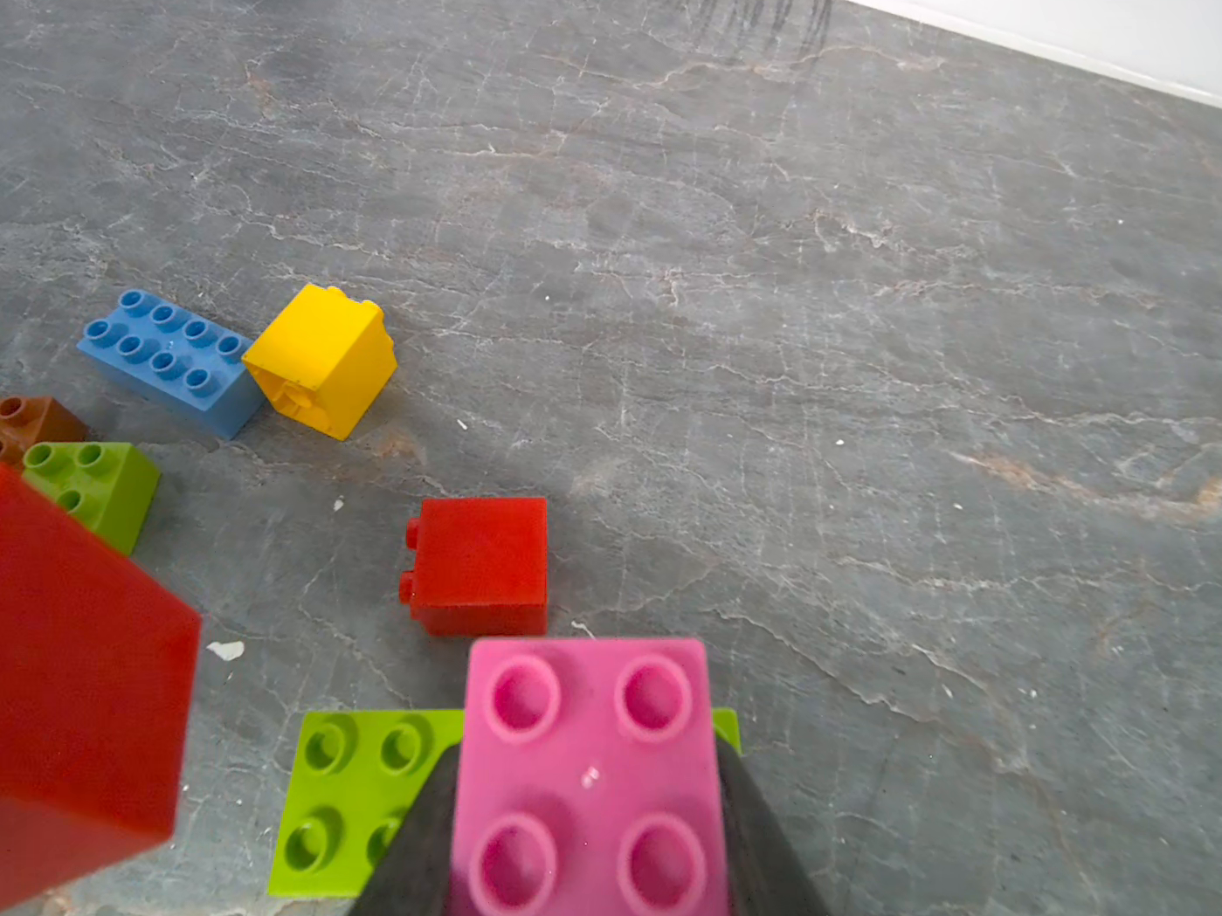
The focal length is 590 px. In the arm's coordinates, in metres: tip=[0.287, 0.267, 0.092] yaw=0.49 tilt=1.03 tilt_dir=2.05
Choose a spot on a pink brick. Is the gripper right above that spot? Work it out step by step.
Pink brick: pixel (590, 807)
Going straight down, the gripper lands at: (587, 773)
Offset right in the picture ≈ -0.001 m
Offset up in the picture ≈ -0.005 m
Picture right, in the arm's axes = (cos(yaw), sin(yaw)) = (cos(0.49), sin(0.49)) = (0.882, 0.471)
Picture up, in the arm's axes = (-sin(yaw), cos(yaw)) = (-0.471, 0.882)
Move = offset right × picture right + offset up × picture up = -0.001 × (0.882, 0.471) + (-0.005) × (-0.471, 0.882) = (0.001, -0.005) m
Target = tip + move = (0.287, 0.267) + (0.001, -0.005) = (0.288, 0.262) m
Length of the move = √(0.001² + (-0.005)²) = 0.005 m
Lined up (within 0.02 m)? 0.005 < 0.02, so yes
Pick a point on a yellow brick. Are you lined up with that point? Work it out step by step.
Yellow brick: pixel (320, 361)
Going straight down, the gripper lands at: (587, 773)
Offset right in the picture ≈ -0.094 m
Offset up in the picture ≈ 0.124 m
Picture right, in the arm's axes = (cos(yaw), sin(yaw)) = (cos(0.49), sin(0.49)) = (0.882, 0.471)
Picture up, in the arm's axes = (-sin(yaw), cos(yaw)) = (-0.471, 0.882)
Move = offset right × picture right + offset up × picture up = -0.094 × (0.882, 0.471) + 0.124 × (-0.471, 0.882) = (-0.141, 0.065) m
Target = tip + move = (0.287, 0.267) + (-0.141, 0.065) = (0.146, 0.332) m
Length of the move = √((-0.141)² + 0.065²) = 0.155 m
Lined up (within 0.02 m)? 0.155 ≥ 0.02, so no
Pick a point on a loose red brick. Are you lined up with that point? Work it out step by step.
Loose red brick: pixel (479, 567)
Going straight down, the gripper lands at: (587, 773)
Offset right in the picture ≈ -0.031 m
Offset up in the picture ≈ 0.054 m
Picture right, in the arm's axes = (cos(yaw), sin(yaw)) = (cos(0.49), sin(0.49)) = (0.882, 0.471)
Picture up, in the arm's axes = (-sin(yaw), cos(yaw)) = (-0.471, 0.882)
Move = offset right × picture right + offset up × picture up = -0.031 × (0.882, 0.471) + 0.054 × (-0.471, 0.882) = (-0.053, 0.033) m
Target = tip + move = (0.287, 0.267) + (-0.053, 0.033) = (0.234, 0.300) m
Length of the move = √((-0.053)² + 0.033²) = 0.062 m
Lined up (within 0.02 m)? 0.062 ≥ 0.02, so no
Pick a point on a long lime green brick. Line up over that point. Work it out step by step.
Long lime green brick: pixel (343, 787)
Going straight down, the gripper lands at: (587, 773)
Offset right in the picture ≈ -0.053 m
Offset up in the picture ≈ 0.000 m
Picture right, in the arm's axes = (cos(yaw), sin(yaw)) = (cos(0.49), sin(0.49)) = (0.882, 0.471)
Picture up, in the arm's axes = (-sin(yaw), cos(yaw)) = (-0.471, 0.882)
Move = offset right × picture right + offset up × picture up = -0.053 × (0.882, 0.471) + 0.000 × (-0.471, 0.882) = (-0.047, -0.025) m
Target = tip + move = (0.287, 0.267) + (-0.047, -0.025) = (0.240, 0.242) m
Length of the move = √((-0.047)² + (-0.025)²) = 0.053 m
Lined up already (within 0.02 m)? 0.053 ≥ 0.02, so no
